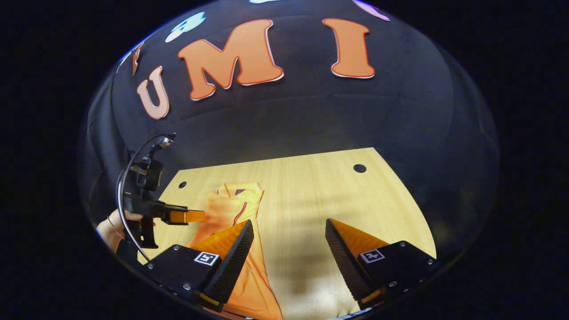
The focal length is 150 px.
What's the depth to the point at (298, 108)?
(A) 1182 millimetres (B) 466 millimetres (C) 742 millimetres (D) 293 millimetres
B
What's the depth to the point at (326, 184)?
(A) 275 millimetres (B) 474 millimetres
B
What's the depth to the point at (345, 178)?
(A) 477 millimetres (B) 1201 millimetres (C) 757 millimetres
A
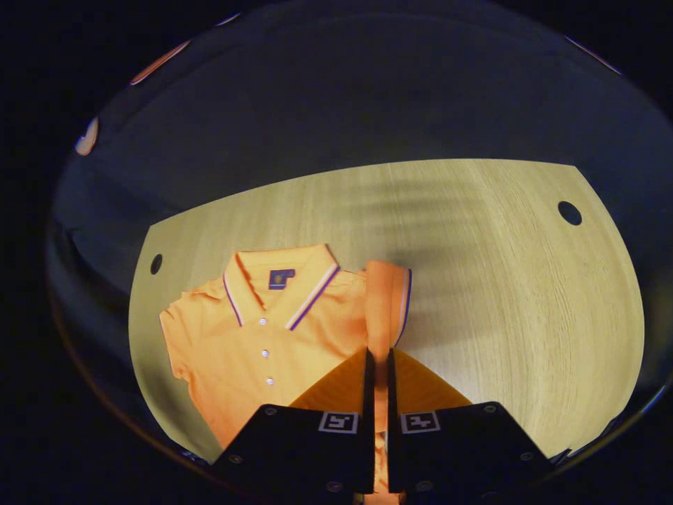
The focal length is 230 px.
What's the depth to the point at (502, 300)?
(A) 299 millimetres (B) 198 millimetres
B
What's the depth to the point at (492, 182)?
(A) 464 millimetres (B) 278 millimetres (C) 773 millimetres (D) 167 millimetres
B
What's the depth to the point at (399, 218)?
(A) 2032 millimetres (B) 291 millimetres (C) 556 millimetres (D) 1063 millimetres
B
